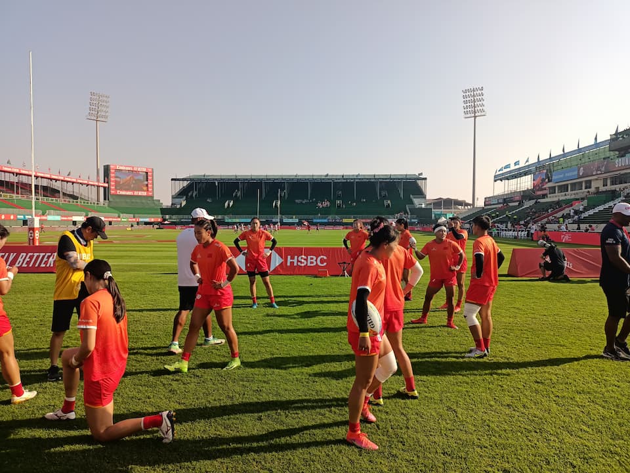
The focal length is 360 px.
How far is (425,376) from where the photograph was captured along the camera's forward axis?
5121 mm

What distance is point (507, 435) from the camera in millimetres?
3744

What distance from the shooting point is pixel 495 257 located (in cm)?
591

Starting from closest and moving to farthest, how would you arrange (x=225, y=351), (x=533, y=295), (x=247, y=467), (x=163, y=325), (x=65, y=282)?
1. (x=247, y=467)
2. (x=65, y=282)
3. (x=225, y=351)
4. (x=163, y=325)
5. (x=533, y=295)

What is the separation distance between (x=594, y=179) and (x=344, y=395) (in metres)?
66.3

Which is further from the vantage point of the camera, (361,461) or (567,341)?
(567,341)

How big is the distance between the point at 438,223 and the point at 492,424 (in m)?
4.51

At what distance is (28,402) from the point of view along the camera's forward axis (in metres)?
4.34

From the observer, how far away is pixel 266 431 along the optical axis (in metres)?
3.77

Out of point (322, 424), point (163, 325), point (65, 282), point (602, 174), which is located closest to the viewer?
point (322, 424)

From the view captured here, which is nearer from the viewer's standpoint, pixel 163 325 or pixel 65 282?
pixel 65 282

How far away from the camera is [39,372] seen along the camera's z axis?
17.1 ft

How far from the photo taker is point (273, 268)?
1522 centimetres

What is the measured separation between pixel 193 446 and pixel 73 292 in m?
2.81

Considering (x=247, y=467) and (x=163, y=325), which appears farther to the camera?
(x=163, y=325)

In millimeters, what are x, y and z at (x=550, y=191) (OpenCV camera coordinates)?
(44325, -8446, 68500)

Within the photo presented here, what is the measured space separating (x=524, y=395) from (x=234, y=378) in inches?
149

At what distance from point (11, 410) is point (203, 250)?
2.78 metres

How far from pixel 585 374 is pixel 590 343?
5.52ft

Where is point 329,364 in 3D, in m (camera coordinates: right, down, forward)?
(0.22, 1.93, 5.48)

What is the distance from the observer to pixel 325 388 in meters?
4.71

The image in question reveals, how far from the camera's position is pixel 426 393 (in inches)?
182

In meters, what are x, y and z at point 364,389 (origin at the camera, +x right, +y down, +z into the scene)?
(0.47, 1.43, 3.43)
